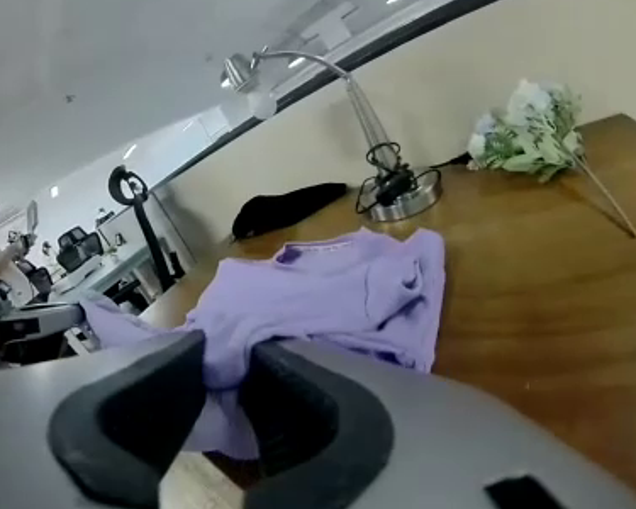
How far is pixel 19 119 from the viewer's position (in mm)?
1630

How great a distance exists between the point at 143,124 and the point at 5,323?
5096 mm

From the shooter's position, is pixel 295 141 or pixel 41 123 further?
pixel 41 123

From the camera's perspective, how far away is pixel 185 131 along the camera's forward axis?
4585mm

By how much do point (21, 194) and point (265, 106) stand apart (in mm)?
4652

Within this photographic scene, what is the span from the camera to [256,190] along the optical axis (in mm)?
786

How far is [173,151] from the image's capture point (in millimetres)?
4491

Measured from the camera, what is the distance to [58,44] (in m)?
1.35

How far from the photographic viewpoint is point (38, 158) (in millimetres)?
2139

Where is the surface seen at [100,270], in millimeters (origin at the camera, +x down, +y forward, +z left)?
(154, 1196, 1290)

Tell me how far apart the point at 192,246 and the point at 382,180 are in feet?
3.51

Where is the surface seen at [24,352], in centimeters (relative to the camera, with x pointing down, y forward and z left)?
(14.0, 16.9, 32.2)

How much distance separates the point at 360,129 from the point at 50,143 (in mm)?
4612

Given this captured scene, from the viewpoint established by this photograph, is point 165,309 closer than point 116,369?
No

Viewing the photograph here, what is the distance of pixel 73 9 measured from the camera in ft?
3.66

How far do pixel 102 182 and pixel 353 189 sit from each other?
495.1cm

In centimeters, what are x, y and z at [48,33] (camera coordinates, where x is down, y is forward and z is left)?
(-249.8, 110.1, 284.5)

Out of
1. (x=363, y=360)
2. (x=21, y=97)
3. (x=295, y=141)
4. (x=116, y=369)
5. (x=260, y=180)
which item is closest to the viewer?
(x=116, y=369)

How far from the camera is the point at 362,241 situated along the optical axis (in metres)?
0.36

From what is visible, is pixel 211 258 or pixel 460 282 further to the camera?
pixel 211 258

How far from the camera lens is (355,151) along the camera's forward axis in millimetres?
586

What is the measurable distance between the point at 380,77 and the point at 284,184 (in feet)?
1.26

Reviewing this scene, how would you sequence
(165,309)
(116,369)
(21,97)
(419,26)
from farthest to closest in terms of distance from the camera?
(21,97) > (165,309) > (419,26) > (116,369)
